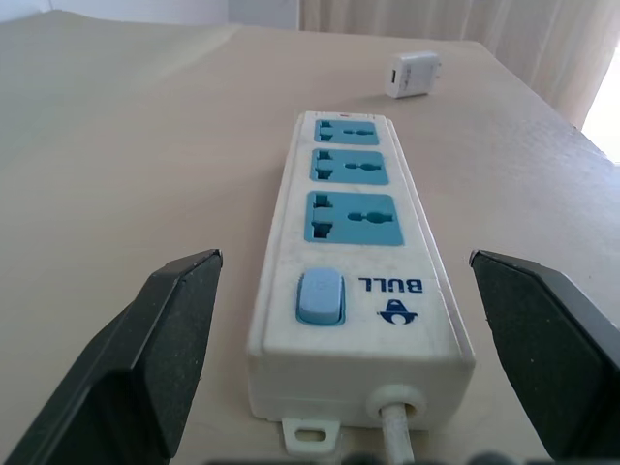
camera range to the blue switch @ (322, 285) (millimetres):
97
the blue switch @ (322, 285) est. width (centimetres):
1.2
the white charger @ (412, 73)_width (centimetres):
3.4
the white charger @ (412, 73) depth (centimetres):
31.7
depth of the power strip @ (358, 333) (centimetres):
9.0
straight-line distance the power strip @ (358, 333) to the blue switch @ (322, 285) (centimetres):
1.5
